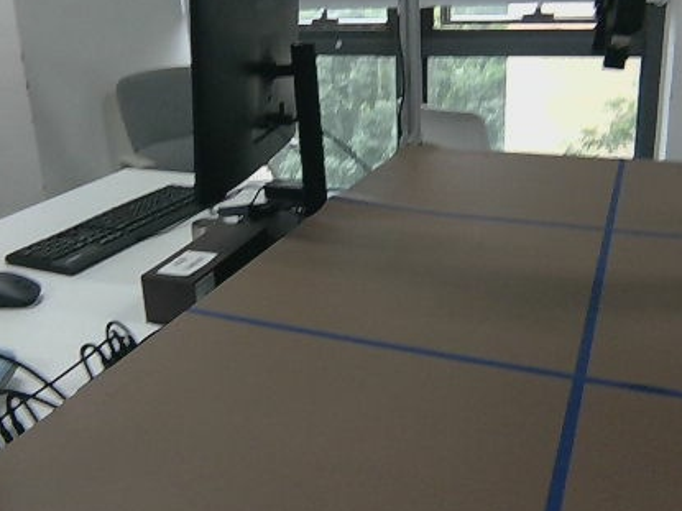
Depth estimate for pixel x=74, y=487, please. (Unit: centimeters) Its depth is about 54.2 centimeters.
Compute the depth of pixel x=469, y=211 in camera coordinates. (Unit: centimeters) About 104.4 centimeters from the camera.
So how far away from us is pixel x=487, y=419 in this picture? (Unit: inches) Approximately 23.9 inches.
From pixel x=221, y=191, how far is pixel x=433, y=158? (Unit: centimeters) approx 39.8 centimeters
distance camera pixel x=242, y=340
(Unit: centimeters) Its depth is about 72.9 centimeters.
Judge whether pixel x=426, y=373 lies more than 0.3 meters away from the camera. Yes
